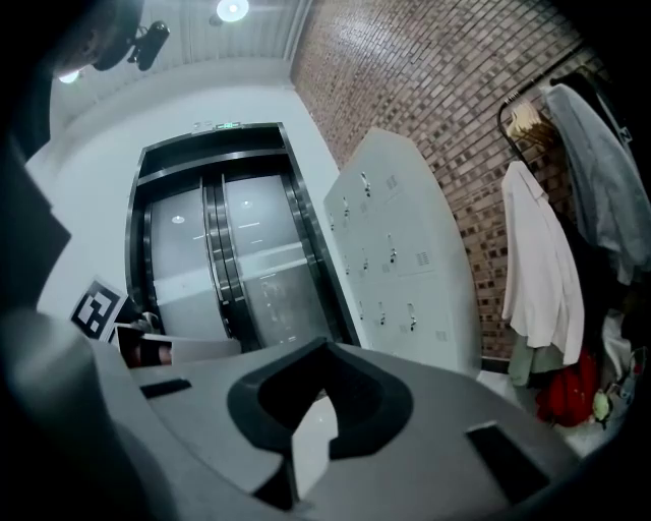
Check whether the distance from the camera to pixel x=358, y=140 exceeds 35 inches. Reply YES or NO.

YES

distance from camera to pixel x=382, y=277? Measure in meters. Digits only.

1.037

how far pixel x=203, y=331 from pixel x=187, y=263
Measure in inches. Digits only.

25.9

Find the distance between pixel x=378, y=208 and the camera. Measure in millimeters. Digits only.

918

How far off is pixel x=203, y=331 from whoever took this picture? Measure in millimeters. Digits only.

1094

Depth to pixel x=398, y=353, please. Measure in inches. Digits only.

40.5

